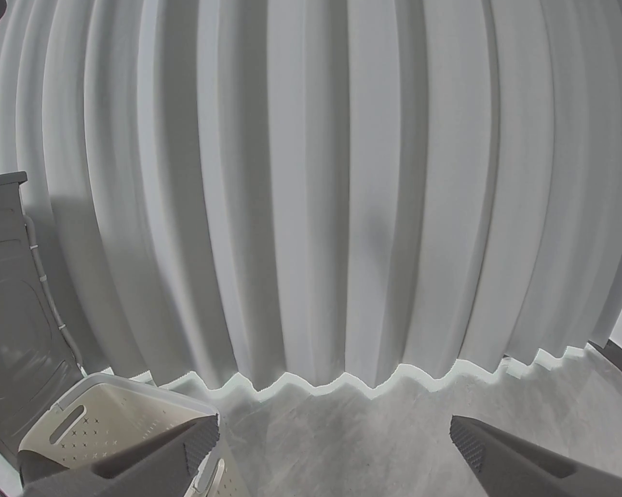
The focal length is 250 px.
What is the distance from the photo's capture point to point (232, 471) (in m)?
0.323

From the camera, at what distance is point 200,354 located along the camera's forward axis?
0.722 metres

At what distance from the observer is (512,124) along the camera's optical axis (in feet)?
1.848

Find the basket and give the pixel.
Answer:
(87, 406)

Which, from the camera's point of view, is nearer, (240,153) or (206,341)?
(240,153)

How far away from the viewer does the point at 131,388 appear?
39.2cm

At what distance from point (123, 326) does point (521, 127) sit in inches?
55.75

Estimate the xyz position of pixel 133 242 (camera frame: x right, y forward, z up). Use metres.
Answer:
(-0.536, 0.683, 0.036)

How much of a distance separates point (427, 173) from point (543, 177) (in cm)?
34.8

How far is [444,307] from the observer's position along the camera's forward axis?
2.259ft

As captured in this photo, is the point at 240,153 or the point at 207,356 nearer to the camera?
the point at 240,153

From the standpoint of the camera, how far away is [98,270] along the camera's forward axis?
70.4 cm

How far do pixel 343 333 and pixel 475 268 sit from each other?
0.449 m

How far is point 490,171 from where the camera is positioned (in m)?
0.560

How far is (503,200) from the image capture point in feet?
2.055

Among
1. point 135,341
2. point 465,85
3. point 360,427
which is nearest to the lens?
point 465,85

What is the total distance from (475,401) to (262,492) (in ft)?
2.370

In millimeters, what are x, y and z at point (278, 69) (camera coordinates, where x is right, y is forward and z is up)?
(-84, 569, 446)
